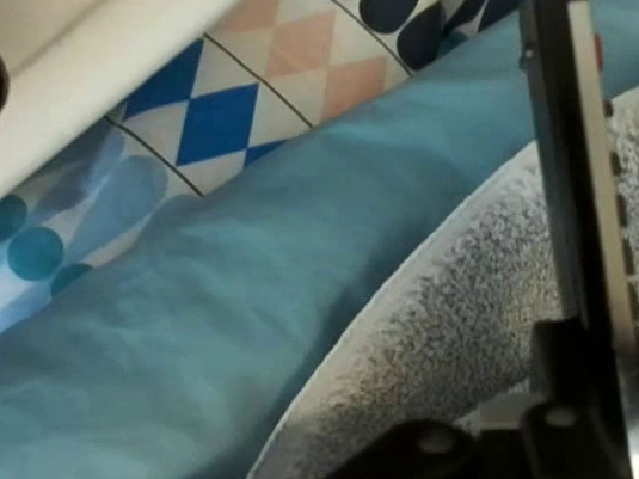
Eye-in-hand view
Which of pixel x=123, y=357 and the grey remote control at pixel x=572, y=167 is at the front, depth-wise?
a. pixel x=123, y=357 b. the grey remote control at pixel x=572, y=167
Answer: b
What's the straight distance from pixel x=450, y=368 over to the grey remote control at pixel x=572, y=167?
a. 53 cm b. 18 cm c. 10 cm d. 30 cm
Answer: c
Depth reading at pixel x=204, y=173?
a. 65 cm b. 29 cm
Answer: b
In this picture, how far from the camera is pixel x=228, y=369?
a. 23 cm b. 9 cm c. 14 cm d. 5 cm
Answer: a
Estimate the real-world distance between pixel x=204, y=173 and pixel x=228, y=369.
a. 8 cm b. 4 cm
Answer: a
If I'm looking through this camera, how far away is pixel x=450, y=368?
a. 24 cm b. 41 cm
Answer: a
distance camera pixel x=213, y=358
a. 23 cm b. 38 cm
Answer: a
